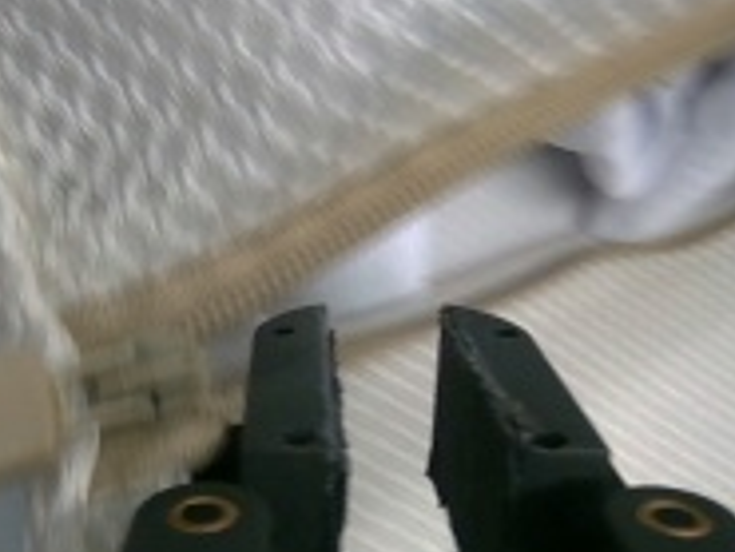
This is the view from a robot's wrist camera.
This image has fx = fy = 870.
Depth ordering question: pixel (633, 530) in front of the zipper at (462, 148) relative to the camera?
Yes
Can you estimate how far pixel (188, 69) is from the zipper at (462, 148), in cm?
~3.7 cm
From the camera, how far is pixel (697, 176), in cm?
~19.9 cm
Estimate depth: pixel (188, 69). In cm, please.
~11.2 cm
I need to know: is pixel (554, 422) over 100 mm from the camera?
No
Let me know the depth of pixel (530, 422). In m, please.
~0.080 m
